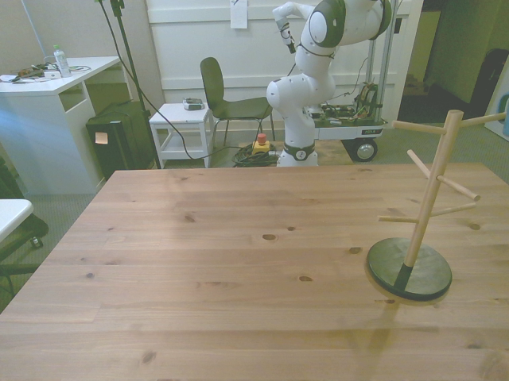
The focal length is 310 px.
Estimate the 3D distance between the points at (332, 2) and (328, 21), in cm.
3.8
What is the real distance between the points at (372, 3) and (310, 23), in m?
0.14
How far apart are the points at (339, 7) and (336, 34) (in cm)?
5.5
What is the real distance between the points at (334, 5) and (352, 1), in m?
0.04
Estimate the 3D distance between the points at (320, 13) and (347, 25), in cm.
6.8
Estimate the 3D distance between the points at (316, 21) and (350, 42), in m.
0.11
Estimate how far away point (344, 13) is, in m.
0.70
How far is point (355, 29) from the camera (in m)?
0.74
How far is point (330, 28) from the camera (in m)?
0.72
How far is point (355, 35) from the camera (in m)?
0.75
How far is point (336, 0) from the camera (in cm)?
70.2
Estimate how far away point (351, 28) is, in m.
0.73
